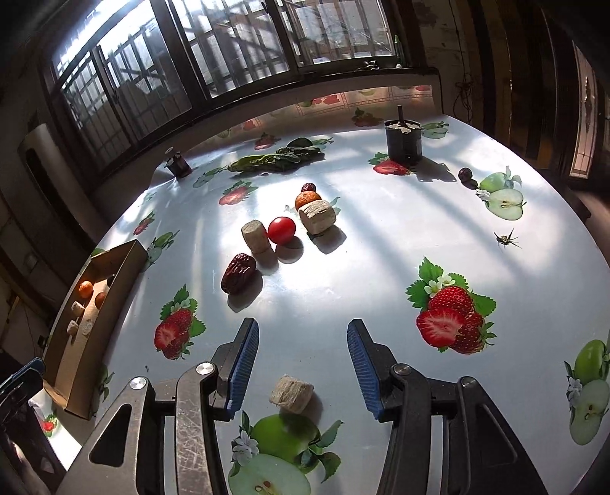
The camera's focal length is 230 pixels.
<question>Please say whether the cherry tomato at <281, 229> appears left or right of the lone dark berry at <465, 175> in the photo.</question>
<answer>Left.</answer>
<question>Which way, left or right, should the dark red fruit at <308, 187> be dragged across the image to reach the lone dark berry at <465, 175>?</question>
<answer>Right.</answer>
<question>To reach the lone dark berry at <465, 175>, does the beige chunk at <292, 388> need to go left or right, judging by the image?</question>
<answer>Right.</answer>
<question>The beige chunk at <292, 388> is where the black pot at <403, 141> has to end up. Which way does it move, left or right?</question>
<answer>Left.</answer>
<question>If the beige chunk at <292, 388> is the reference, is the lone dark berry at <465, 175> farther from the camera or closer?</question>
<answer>Farther.</answer>
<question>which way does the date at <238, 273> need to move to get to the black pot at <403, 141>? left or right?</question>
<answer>Right.</answer>
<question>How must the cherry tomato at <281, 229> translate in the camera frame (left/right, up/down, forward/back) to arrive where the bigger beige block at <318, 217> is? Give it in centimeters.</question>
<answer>Right 3.9 centimetres; up 1.2 centimetres; back 0.6 centimetres.</answer>
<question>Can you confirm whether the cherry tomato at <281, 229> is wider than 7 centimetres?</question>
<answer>No.</answer>
